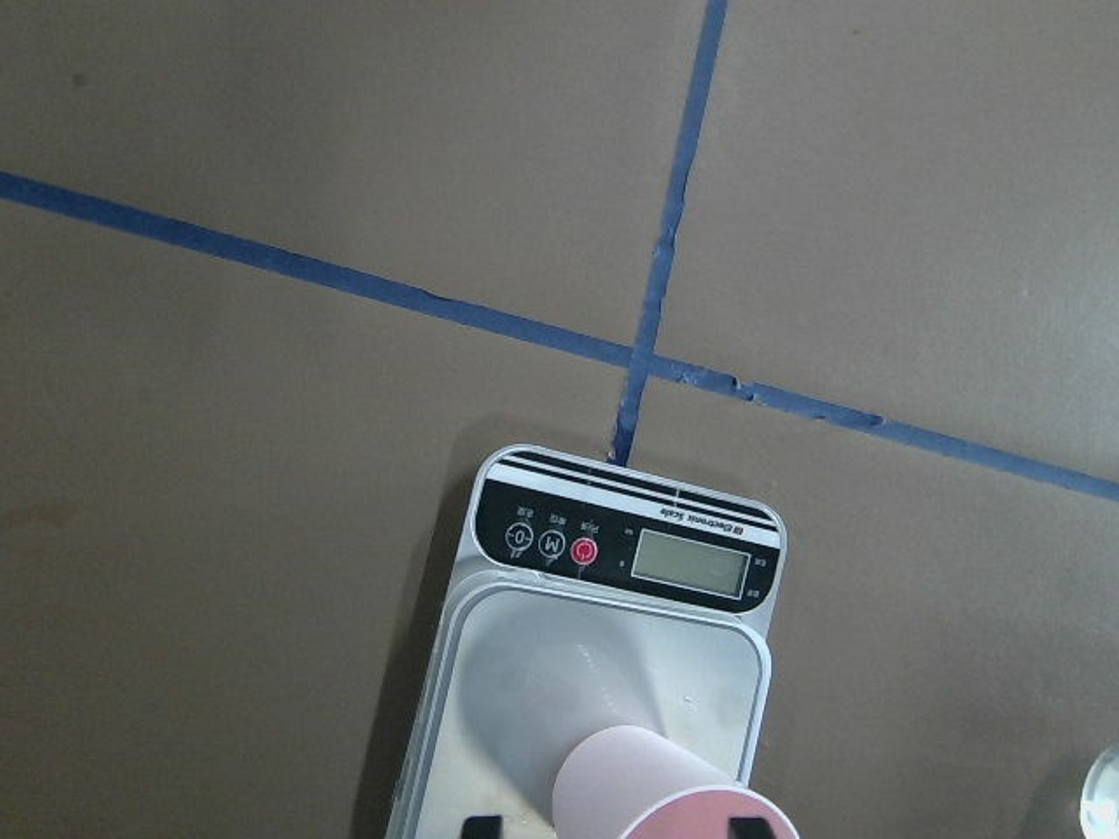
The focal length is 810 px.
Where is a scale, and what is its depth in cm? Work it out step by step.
Pixel: (612, 589)
Edge pixels: (437, 634), (762, 718)
Apparent size = √((762 − 437)² + (718 − 634)²) = 336 px
Real size ≈ 14.8 cm
Distance = focal length × real size / apparent size = 810 × 14.8 / 336 = 35.7 cm
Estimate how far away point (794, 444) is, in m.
0.398
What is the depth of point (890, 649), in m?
0.415
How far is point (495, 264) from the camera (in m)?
0.358
